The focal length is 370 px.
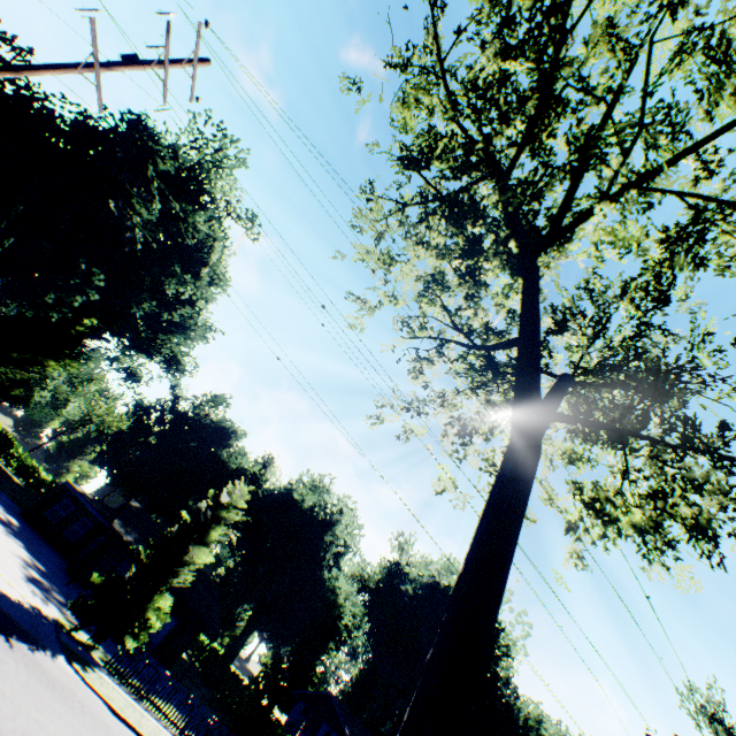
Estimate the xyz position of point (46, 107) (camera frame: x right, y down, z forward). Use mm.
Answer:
(-24484, -19841, 28031)

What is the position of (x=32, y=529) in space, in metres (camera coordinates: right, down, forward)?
(-24.65, 11.88, 27.06)

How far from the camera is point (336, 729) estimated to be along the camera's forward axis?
117ft

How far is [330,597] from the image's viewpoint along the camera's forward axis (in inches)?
1373

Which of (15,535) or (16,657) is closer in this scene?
(16,657)

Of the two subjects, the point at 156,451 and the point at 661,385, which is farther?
the point at 156,451

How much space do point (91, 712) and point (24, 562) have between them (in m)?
11.3

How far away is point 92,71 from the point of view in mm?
8117

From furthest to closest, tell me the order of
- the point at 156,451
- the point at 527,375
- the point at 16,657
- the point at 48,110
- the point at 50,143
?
the point at 156,451 > the point at 50,143 > the point at 48,110 > the point at 16,657 > the point at 527,375

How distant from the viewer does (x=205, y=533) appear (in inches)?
739

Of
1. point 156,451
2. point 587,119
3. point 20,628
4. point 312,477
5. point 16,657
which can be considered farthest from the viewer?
point 156,451

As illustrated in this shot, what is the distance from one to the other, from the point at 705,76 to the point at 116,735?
23.7 metres

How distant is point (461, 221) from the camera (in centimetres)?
1130

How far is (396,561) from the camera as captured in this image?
6512 cm

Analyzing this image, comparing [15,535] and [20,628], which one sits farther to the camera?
[15,535]

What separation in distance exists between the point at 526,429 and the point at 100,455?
5754 centimetres

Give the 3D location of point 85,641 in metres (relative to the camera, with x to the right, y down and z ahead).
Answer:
(-12.73, 12.32, 16.59)

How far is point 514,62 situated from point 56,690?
22.3 m

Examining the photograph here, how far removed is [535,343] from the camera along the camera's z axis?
7.20 metres

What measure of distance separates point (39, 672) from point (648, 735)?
23.2m

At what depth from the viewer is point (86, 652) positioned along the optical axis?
49.5ft

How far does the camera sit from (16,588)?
1484 cm

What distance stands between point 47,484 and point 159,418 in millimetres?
15111
